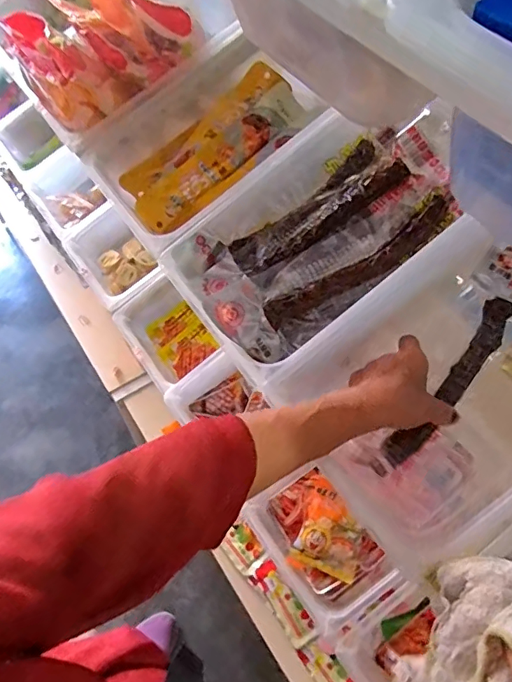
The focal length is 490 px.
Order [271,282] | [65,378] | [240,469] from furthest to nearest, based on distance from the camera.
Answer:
[65,378]
[271,282]
[240,469]

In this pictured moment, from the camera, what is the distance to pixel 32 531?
24.3 centimetres

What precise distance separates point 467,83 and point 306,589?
614mm

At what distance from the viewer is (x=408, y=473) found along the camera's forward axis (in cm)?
67.5

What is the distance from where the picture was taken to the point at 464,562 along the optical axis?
1.077 ft

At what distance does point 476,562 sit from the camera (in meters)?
0.324

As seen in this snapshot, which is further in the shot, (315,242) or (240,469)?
(315,242)

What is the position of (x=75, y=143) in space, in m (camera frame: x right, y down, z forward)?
(-0.222, -0.244, 0.609)

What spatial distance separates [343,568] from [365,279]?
39.7 centimetres

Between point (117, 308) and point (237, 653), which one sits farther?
point (237, 653)

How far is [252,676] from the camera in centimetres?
104.2

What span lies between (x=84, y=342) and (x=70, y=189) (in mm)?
336

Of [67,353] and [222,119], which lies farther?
[67,353]

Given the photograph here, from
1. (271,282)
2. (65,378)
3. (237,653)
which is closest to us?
(271,282)

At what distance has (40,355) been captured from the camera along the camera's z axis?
1421 millimetres

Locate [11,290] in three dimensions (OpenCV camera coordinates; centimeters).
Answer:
(-77.7, -16.1, 157.0)

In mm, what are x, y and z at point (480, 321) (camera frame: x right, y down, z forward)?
(224, -19, 494)

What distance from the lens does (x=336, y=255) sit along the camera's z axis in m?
0.483

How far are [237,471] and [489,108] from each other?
244 mm

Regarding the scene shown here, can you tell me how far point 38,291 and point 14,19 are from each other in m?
1.086

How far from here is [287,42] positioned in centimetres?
29.2

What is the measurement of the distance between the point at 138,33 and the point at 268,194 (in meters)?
0.304

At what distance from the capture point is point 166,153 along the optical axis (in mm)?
638
